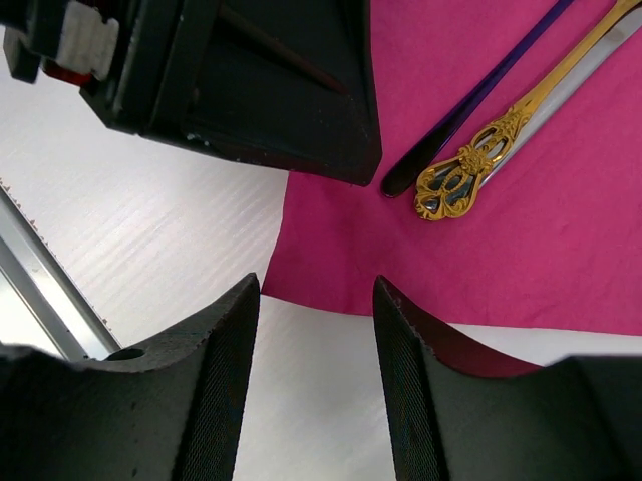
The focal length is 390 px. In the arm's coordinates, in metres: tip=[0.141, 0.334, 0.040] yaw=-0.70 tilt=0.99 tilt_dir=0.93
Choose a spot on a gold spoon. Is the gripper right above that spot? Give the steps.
Gold spoon: at (439, 199)
Spot straight below the gripper: (321, 287)
Offset right in the image ≈ 0.051 m
Offset up in the image ≈ 0.038 m
Image right, in the arm's axes = (cos(yaw), sin(yaw)) = (cos(-0.70), sin(-0.70)) = (0.765, -0.644)
Image up, in the arm's axes = (-sin(yaw), cos(yaw)) = (0.644, 0.765)
Move = offset right × image right + offset up × image up = 0.051 × (0.765, -0.644) + 0.038 × (0.644, 0.765) = (0.063, -0.004) m
Goal = tip + move = (0.141, 0.334) + (0.063, -0.004) = (0.204, 0.330) m
Length of the move = √(0.063² + (-0.004)²) = 0.063 m
Lined up (within 0.02 m)? 0.063 ≥ 0.02, so no
